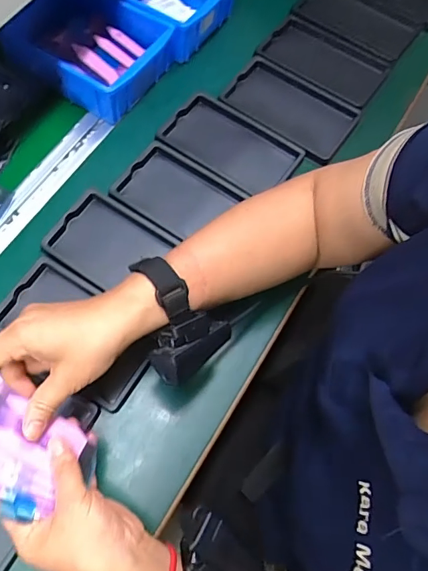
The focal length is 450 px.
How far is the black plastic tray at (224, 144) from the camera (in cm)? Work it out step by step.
Endpoints: (175, 115), (286, 178)
Physical span ≈ 15.4 cm
Apparent span = √((286 − 175)² + (178 − 115)²) = 128 px
Distance from the camera = focal length × physical span ÷ apparent span = 450 × 15.4 ÷ 128 = 54.1 cm
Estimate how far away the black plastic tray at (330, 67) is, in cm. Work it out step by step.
Endpoints: (273, 34), (376, 90)
Physical span ≈ 15.7 cm
Apparent span = √((376 − 273)² + (90 − 34)²) = 117 px
Distance from the camera = focal length × physical span ÷ apparent span = 450 × 15.7 ÷ 117 = 60.4 cm
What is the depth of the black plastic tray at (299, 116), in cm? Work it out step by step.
Endpoints: (239, 74), (345, 140)
Physical span ≈ 15.8 cm
Apparent span = √((345 − 239)² + (140 − 74)²) = 125 px
Distance from the camera = focal length × physical span ÷ apparent span = 450 × 15.8 ÷ 125 = 56.9 cm
